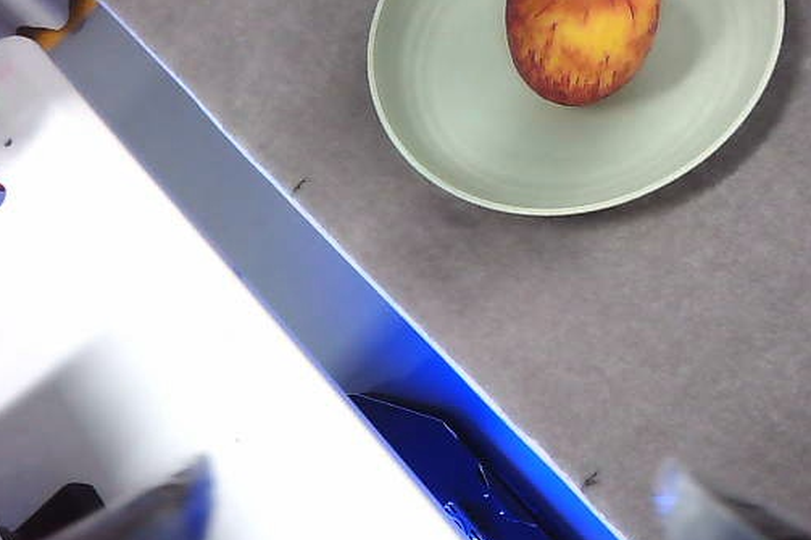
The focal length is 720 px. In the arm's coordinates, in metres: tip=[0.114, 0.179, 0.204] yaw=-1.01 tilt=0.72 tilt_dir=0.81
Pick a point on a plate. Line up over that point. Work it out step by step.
Plate: pixel (513, 152)
Spot straight below the gripper: (531, 538)
Gap right in the picture ≈ -0.001 m
Gap up in the picture ≈ 0.190 m
Picture right, in the arm's axes = (cos(yaw), sin(yaw)) = (cos(-1.01), sin(-1.01)) = (0.532, -0.847)
Picture up, in the arm's axes = (-sin(yaw), cos(yaw)) = (0.847, 0.532)
Move = gap right × picture right + gap up × picture up = -0.001 × (0.532, -0.847) + 0.190 × (0.847, 0.532) = (0.160, 0.102) m
Goal = tip + move = (0.114, 0.179) + (0.160, 0.102) = (0.274, 0.281) m
Distance to move = √(0.160² + 0.102²) = 0.190 m
Lined up before the move (within 0.02 m)? 0.190 ≥ 0.02, so no
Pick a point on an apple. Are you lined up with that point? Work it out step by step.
Apple: pixel (581, 15)
Spot straight below the gripper: (531, 538)
Gap right in the picture ≈ 0.034 m
Gap up in the picture ≈ 0.208 m
Picture right, in the arm's axes = (cos(yaw), sin(yaw)) = (cos(-1.01), sin(-1.01)) = (0.532, -0.847)
Picture up, in the arm's axes = (-sin(yaw), cos(yaw)) = (0.847, 0.532)
Move = gap right × picture right + gap up × picture up = 0.034 × (0.532, -0.847) + 0.208 × (0.847, 0.532) = (0.194, 0.082) m
Goal = tip + move = (0.114, 0.179) + (0.194, 0.082) = (0.308, 0.261) m
Distance to move = √(0.194² + 0.082²) = 0.211 m
Lined up (within 0.02 m)? 0.211 ≥ 0.02, so no
